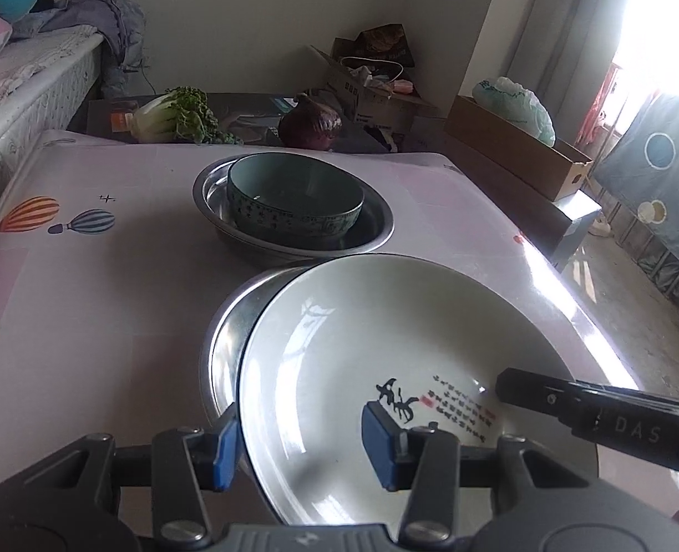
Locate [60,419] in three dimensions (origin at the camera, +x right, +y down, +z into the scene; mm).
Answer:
(-160, 80, 187)

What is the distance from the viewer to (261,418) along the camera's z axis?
0.466 ft

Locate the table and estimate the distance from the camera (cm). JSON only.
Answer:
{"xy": [80, 324], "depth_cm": 24.1}

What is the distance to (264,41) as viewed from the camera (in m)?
1.63

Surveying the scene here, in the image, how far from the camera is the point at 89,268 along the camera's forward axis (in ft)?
0.93

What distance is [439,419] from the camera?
18.8cm

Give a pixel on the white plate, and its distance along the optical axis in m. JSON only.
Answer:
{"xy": [358, 324], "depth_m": 0.199}

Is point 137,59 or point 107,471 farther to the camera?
point 137,59

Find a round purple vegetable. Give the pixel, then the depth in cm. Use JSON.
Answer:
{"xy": [310, 122], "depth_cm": 61.9}

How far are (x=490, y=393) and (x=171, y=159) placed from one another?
418 millimetres

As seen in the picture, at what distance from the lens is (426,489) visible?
0.07 metres

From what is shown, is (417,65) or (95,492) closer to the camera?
(95,492)

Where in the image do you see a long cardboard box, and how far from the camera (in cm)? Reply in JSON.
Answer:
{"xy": [513, 147], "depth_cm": 99.1}

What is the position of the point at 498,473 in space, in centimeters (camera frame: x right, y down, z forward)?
(3.8, 4.4, 8.2)

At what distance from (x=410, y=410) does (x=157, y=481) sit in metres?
0.14

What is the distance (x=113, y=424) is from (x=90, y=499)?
0.557 feet

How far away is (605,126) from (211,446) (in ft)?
9.29

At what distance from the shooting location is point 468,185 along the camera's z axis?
61.2cm

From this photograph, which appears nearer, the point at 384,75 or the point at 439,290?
the point at 439,290

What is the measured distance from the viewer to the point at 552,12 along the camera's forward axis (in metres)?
1.20

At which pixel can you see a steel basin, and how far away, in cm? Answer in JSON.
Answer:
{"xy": [227, 335], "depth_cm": 22.8}

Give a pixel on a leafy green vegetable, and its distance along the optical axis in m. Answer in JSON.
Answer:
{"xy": [180, 116], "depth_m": 0.526}

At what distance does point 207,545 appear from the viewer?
2.08 inches
